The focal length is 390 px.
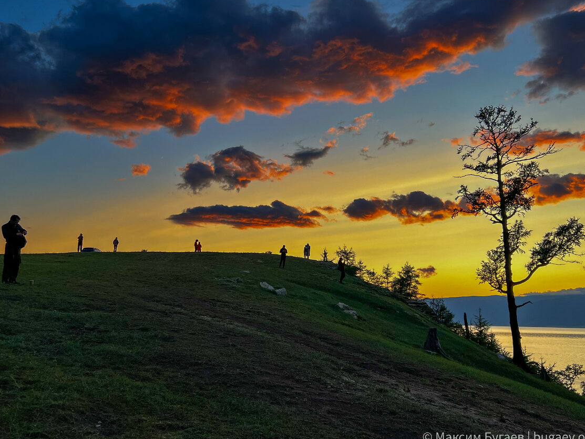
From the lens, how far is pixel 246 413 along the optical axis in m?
8.88

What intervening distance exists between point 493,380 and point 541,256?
20324mm

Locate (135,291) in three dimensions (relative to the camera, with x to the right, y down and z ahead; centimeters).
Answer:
(-930, 428, 2294)

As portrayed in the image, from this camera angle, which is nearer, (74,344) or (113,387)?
(113,387)

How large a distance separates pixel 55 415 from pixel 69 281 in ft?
63.7

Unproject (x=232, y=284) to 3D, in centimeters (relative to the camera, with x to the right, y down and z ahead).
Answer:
(-468, 511, 3027)

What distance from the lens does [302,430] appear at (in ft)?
28.0

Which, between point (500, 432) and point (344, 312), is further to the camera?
point (344, 312)

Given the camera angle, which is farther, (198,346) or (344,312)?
(344,312)

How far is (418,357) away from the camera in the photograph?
20.7 m

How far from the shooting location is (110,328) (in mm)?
13593

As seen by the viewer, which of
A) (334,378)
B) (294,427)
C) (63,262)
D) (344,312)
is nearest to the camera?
(294,427)

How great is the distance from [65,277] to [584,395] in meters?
46.5

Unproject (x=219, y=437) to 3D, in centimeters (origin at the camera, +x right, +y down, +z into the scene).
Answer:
(-141, 421, 754)

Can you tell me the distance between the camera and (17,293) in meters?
17.4

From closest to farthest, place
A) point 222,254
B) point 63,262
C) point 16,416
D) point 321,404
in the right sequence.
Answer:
point 16,416 → point 321,404 → point 63,262 → point 222,254

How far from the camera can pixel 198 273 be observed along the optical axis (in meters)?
34.6

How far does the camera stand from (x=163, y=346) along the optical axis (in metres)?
12.5

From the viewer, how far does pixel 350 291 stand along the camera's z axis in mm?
39680

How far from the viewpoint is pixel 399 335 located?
1127 inches

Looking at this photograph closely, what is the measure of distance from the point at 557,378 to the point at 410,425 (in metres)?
43.7

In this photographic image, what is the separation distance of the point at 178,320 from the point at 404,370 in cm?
991

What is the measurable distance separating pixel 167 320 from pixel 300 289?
19222 millimetres
